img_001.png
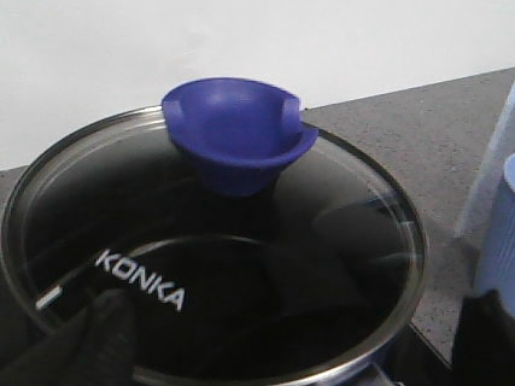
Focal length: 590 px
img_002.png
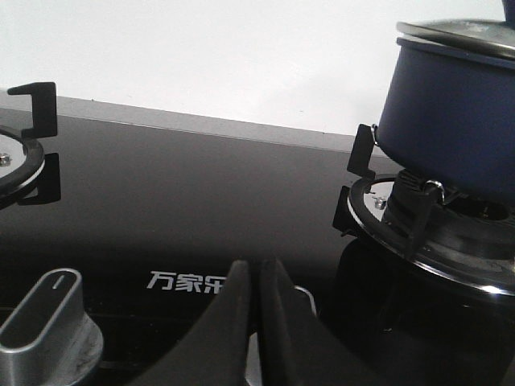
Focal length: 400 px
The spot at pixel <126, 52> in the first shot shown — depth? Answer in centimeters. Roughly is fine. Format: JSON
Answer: {"value_cm": 46}
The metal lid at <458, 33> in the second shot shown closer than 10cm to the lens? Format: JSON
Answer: {"value": false}
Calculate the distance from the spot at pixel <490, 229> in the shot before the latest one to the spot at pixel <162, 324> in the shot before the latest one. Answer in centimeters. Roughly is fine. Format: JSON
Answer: {"value_cm": 29}
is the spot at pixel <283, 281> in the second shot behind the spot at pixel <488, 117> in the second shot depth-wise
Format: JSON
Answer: {"value": false}
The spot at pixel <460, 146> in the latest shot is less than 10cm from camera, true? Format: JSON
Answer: {"value": false}
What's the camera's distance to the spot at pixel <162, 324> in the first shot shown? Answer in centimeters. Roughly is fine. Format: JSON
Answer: {"value_cm": 20}
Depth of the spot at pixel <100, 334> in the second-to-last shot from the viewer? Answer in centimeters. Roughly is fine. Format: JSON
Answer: {"value_cm": 10}
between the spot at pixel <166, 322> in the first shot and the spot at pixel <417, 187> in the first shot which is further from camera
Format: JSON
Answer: {"value": "spot at pixel <417, 187> in the first shot"}
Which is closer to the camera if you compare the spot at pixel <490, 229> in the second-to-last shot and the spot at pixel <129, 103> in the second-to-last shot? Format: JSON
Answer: {"value": "spot at pixel <490, 229> in the second-to-last shot"}
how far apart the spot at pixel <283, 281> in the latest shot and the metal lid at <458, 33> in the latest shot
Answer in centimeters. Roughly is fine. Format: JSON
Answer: {"value_cm": 21}
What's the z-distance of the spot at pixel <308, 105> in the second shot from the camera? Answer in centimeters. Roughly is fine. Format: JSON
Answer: {"value_cm": 56}
